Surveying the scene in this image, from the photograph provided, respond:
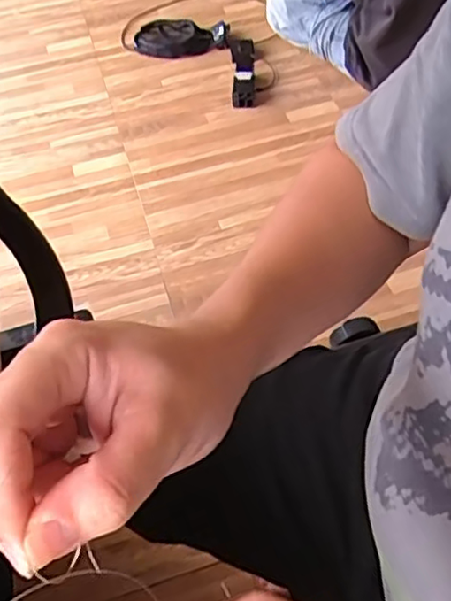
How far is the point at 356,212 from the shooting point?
0.371 meters

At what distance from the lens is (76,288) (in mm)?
1358

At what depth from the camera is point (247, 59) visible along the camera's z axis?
178.1 centimetres

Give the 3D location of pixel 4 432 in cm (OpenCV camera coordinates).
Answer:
(-6.5, 3.9, 18.8)

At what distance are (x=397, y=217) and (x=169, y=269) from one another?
1048mm

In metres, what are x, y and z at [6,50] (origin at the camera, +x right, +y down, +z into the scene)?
(-0.668, -0.762, 1.821)

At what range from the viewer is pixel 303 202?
1.197 ft

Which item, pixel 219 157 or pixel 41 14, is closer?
pixel 219 157

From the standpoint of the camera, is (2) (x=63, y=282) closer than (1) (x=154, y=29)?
Yes

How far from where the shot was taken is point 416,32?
145.6 cm

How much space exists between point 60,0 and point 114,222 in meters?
0.981

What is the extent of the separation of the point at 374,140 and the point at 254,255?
0.342ft

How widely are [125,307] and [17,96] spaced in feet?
2.581

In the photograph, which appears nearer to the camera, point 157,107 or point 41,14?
point 157,107

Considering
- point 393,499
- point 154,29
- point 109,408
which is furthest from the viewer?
point 154,29

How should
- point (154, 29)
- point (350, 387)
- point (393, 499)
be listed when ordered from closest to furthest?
point (393, 499)
point (350, 387)
point (154, 29)

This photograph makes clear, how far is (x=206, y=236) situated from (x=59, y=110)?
617 mm

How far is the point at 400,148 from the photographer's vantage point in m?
0.344

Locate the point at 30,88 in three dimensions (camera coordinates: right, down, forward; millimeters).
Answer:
(-556, -601, 1714)

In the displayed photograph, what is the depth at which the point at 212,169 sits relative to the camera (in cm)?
155.6

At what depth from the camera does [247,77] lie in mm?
1696

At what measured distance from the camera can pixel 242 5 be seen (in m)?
1.910

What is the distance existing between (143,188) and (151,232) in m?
0.138
